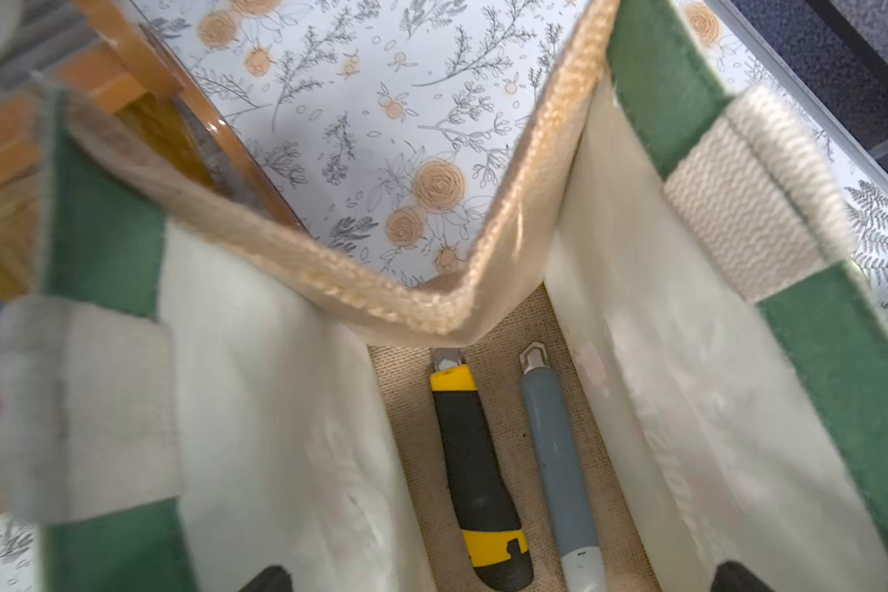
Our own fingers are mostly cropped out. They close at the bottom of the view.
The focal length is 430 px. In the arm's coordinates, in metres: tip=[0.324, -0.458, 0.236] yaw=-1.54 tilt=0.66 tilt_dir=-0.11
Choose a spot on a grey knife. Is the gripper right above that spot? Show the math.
Grey knife: at (560, 481)
Going straight down, the gripper lands at: (465, 477)
Offset right in the image ~ 0.067 m
Offset up in the image ~ -0.004 m
Image right, in the arm's axes = (cos(yaw), sin(yaw)) = (cos(-1.54), sin(-1.54)) = (0.031, -1.000)
Image up, in the arm's axes = (-sin(yaw), cos(yaw)) = (1.000, 0.031)
Move = offset right * image right + offset up * image up = 0.067 * (0.031, -1.000) + (-0.004) * (1.000, 0.031) = (-0.002, -0.067) m
Target = tip + move = (0.324, -0.458) + (-0.002, -0.067) = (0.322, -0.525) m
Distance to move = sqrt((-0.002)**2 + (-0.067)**2) = 0.067 m
Lined up (within 0.02 m)? 0.067 >= 0.02, so no
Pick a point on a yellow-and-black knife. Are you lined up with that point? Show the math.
Yellow-and-black knife: at (481, 481)
Going straight down, the gripper lands at: (465, 477)
Offset right in the image ~ 0.011 m
Offset up in the image ~ -0.002 m
Image right, in the arm's axes = (cos(yaw), sin(yaw)) = (cos(-1.54), sin(-1.54)) = (0.031, -1.000)
Image up, in the arm's axes = (-sin(yaw), cos(yaw)) = (1.000, 0.031)
Move = offset right * image right + offset up * image up = 0.011 * (0.031, -1.000) + (-0.002) * (1.000, 0.031) = (-0.002, -0.011) m
Target = tip + move = (0.324, -0.458) + (-0.002, -0.011) = (0.322, -0.469) m
Distance to move = sqrt((-0.002)**2 + (-0.011)**2) = 0.011 m
Lined up (within 0.02 m)? 0.011 < 0.02, so yes
